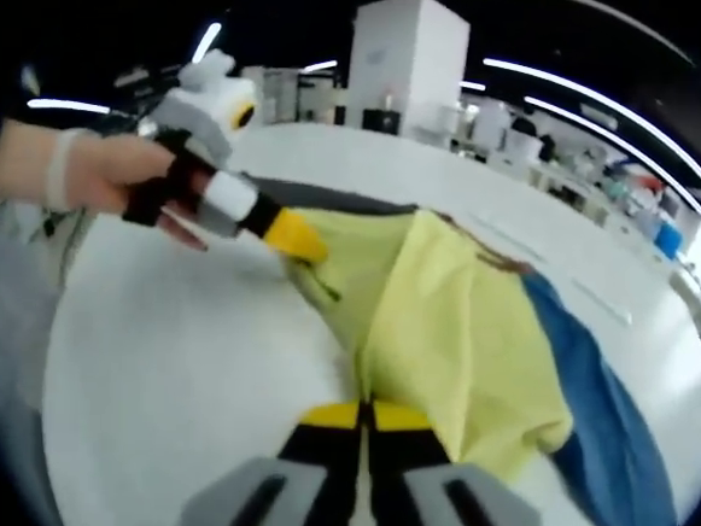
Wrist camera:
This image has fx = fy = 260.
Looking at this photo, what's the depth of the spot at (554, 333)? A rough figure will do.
16 cm.
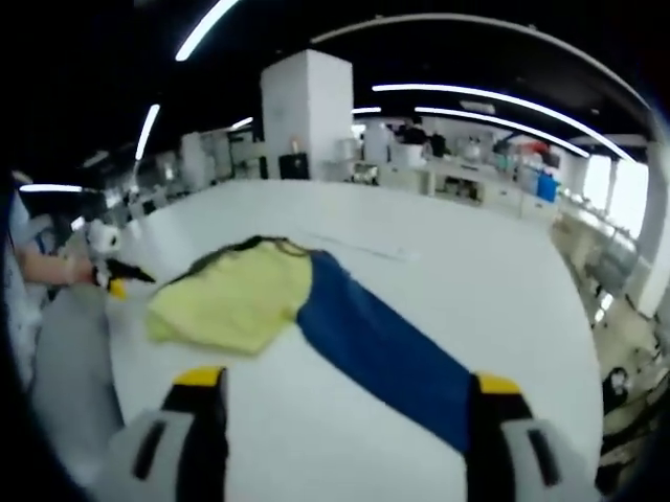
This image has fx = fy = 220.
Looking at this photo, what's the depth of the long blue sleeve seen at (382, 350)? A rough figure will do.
27 cm.
